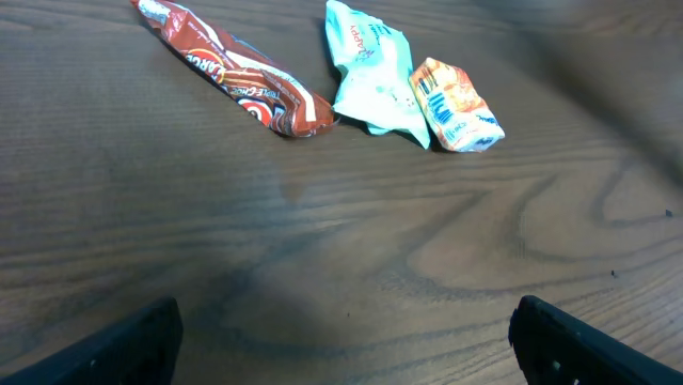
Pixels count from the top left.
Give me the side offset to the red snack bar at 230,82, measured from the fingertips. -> Left: 2.9 in
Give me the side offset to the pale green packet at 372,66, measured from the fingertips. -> Right: 0.9 in
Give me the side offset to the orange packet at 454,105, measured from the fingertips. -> Right: 3.2 in
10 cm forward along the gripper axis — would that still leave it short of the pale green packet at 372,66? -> Yes
